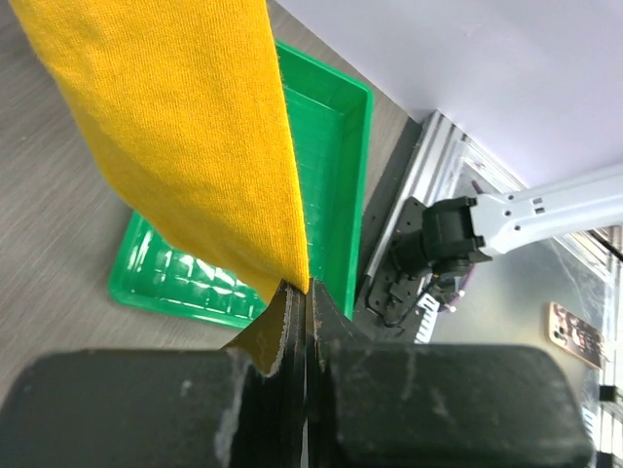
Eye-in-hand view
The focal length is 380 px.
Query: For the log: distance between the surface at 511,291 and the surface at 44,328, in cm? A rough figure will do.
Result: 67 centimeters
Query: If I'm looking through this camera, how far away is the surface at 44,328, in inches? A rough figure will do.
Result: 14 inches
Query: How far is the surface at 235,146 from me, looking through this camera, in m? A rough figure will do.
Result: 0.11 meters
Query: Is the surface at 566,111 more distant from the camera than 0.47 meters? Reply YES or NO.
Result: YES
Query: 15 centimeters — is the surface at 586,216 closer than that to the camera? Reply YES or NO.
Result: NO
